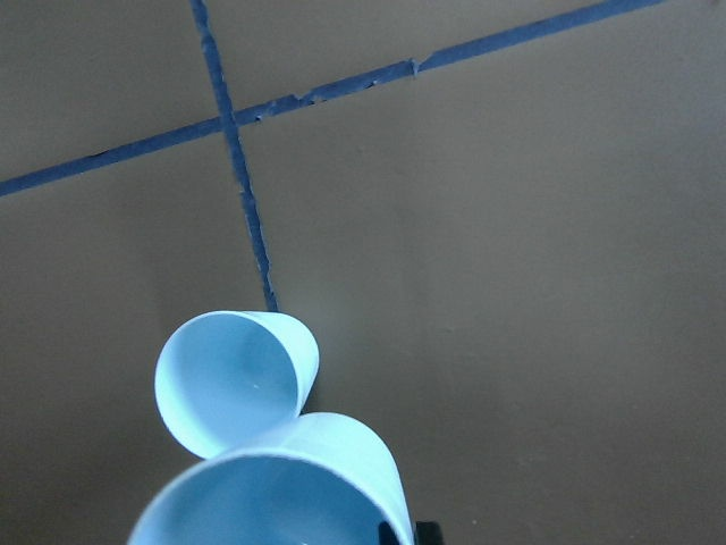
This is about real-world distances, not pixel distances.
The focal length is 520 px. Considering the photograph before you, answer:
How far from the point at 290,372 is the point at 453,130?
184 mm

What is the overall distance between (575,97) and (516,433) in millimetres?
208

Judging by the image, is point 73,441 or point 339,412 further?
point 73,441

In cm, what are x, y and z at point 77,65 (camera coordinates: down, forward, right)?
(-14.0, 35.6, -19.5)

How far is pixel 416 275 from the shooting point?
0.331 m

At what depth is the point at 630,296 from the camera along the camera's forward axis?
31.4 cm

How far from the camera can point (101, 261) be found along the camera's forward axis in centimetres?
35.9

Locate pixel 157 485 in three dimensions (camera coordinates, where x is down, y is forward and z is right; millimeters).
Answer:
(147, 360, -142)

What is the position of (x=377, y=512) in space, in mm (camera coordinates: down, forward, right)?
(98, 213, 5)

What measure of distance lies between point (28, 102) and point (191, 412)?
25.1cm

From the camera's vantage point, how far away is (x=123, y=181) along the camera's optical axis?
35.5cm

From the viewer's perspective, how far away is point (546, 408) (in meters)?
0.323

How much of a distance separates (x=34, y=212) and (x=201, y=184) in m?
0.124

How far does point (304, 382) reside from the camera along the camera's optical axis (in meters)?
0.276

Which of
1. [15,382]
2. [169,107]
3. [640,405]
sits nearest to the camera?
[640,405]

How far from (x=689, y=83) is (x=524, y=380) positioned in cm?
20.0

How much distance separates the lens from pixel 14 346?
0.371 metres

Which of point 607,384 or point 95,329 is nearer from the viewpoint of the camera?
point 607,384

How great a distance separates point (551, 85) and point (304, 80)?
15.3 centimetres

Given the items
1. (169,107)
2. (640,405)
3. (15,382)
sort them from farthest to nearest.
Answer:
(15,382)
(169,107)
(640,405)

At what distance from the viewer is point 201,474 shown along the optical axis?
187mm

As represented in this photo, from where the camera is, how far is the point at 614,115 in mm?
312

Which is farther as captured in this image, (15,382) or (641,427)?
(15,382)
